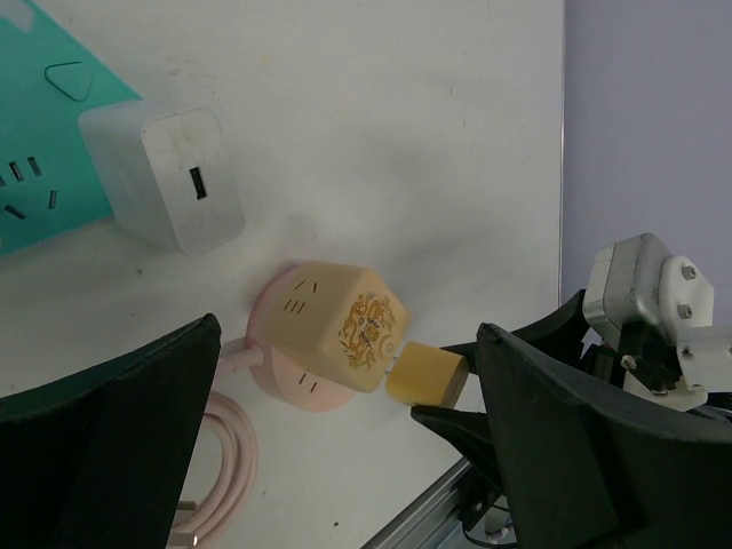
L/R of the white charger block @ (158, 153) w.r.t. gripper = left
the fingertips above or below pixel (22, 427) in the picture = above
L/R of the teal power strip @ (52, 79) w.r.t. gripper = left
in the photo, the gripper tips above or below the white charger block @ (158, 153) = below
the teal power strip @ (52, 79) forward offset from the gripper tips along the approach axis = 8.3 centimeters
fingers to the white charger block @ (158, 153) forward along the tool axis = 4.9 centimeters
